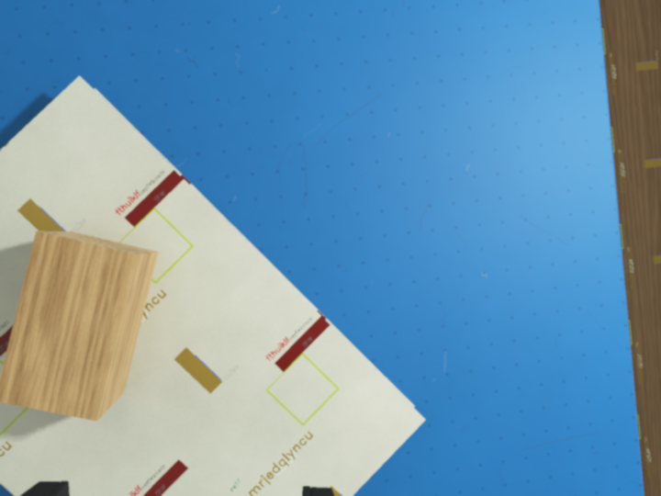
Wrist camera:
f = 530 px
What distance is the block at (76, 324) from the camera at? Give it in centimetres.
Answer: ~19.4 centimetres
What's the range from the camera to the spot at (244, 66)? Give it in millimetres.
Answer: ~252 millimetres
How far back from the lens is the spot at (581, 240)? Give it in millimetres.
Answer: ~272 millimetres
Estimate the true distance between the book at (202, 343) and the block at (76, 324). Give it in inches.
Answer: ~2.2 inches
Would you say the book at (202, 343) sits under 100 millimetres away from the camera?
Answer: no
